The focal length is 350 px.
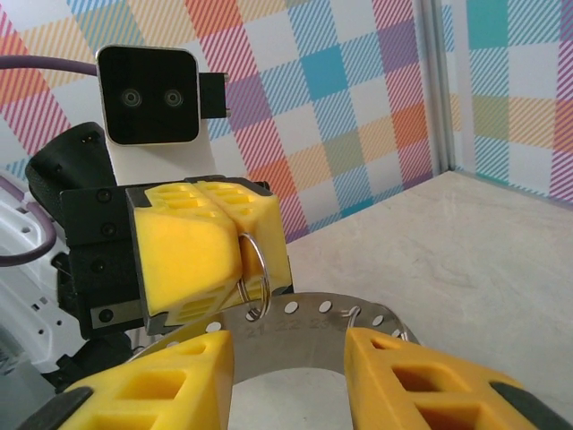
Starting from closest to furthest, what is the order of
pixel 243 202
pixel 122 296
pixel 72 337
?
pixel 243 202 < pixel 122 296 < pixel 72 337

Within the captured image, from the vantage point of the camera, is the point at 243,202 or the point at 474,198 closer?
the point at 243,202

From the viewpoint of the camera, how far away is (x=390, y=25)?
71.6cm

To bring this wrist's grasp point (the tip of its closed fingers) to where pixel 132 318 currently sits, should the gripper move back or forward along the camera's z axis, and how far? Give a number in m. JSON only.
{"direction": "forward", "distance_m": 0.067}

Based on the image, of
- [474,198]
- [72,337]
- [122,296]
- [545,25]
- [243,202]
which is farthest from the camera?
[474,198]

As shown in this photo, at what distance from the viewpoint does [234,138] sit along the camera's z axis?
2.287 feet

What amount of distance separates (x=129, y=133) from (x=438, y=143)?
825 mm

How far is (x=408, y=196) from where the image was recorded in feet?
2.53

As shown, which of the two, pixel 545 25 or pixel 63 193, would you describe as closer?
pixel 63 193

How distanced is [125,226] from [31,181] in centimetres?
10.8

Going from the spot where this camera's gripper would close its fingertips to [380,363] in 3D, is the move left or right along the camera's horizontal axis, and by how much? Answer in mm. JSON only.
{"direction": "right", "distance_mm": 18}

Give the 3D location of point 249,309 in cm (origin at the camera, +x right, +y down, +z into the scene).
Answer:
(-1.1, 3.2, 12.0)

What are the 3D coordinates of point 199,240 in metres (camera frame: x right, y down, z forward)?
(-0.023, 0.007, 0.099)

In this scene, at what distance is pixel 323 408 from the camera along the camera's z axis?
0.41m

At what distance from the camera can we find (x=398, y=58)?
2.453 feet

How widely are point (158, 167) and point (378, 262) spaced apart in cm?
50.0

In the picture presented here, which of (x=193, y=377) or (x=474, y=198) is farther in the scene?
(x=474, y=198)

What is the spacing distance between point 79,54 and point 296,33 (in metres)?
0.38

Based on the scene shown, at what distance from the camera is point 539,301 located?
443 millimetres

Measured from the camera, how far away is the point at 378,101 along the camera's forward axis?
2.520 feet

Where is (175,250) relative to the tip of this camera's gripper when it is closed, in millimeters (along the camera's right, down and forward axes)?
(-32, -25, 9)

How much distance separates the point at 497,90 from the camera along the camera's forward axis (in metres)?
0.66

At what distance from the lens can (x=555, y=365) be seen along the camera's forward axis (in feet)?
1.22

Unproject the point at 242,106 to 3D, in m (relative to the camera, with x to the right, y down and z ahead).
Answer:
(-0.078, -0.213, 0.680)

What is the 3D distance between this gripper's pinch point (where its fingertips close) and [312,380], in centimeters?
39.4

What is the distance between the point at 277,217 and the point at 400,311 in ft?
1.44

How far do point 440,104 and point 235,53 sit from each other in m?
0.47
